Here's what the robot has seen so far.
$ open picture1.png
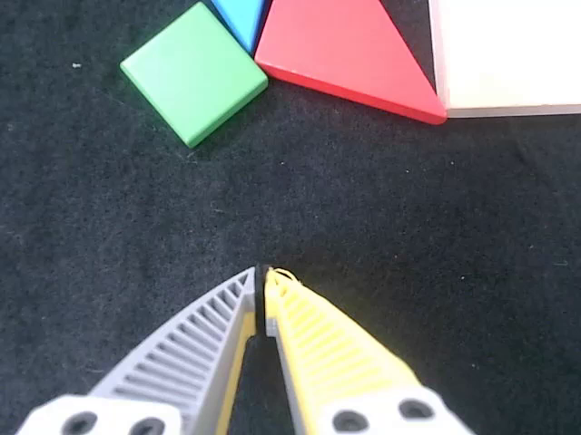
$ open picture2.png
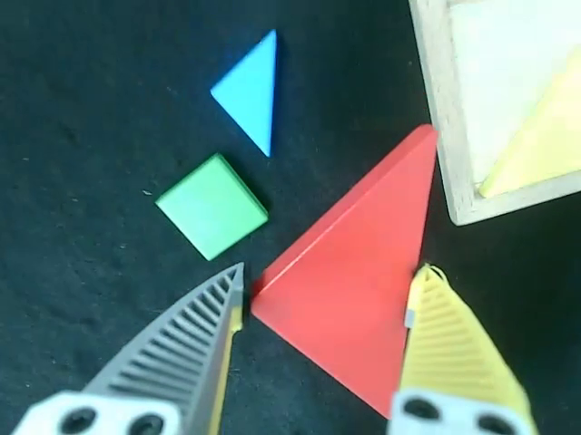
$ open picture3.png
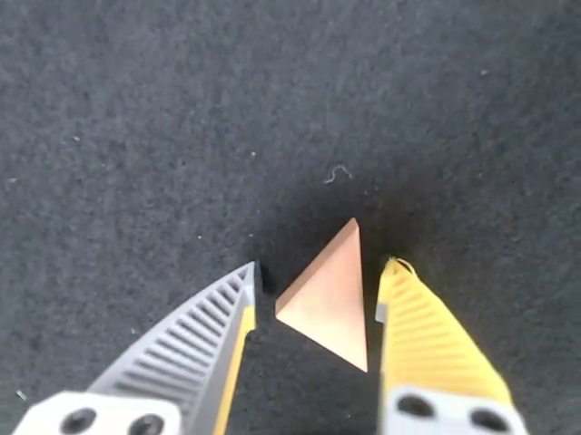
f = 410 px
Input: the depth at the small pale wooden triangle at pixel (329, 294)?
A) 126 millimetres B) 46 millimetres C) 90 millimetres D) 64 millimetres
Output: A
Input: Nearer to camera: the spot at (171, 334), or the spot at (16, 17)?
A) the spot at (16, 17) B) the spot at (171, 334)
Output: B
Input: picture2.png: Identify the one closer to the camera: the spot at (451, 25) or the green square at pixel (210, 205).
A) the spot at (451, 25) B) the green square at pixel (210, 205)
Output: A
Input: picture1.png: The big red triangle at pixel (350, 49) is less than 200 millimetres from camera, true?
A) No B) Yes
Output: B
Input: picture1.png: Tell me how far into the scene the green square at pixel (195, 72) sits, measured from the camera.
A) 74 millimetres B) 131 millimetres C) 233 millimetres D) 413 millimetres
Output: B
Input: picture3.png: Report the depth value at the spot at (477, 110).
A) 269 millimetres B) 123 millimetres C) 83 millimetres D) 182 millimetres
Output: B
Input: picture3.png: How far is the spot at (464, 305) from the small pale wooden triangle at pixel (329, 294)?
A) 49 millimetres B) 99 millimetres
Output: A
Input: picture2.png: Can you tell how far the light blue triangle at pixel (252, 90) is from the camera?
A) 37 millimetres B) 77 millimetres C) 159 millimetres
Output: C
